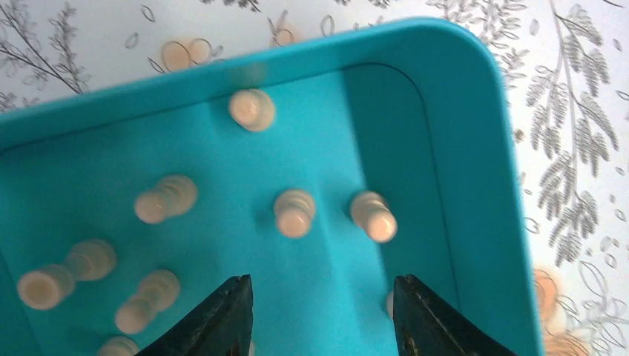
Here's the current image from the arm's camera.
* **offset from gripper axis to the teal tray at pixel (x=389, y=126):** 2.8 cm to the right, then 3.5 cm up
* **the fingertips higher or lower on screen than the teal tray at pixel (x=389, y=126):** lower
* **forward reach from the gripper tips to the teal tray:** 5.7 cm
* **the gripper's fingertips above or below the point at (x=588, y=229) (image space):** below
